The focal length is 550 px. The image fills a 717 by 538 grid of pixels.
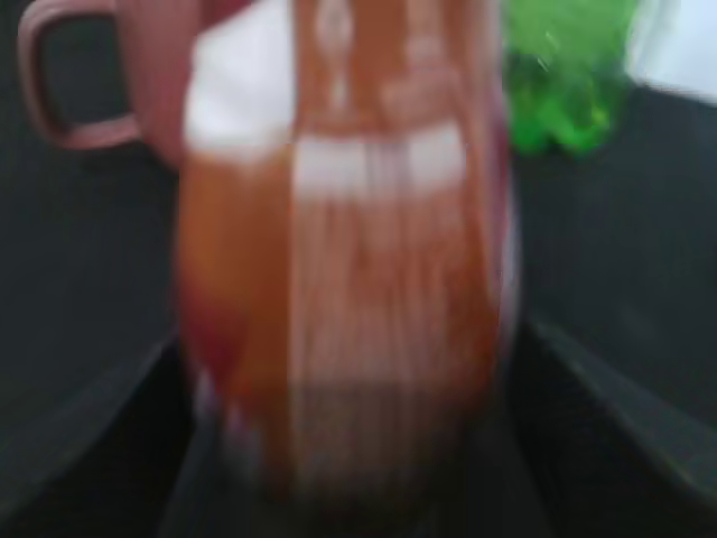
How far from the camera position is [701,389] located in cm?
19.8

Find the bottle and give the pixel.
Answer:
(348, 247)
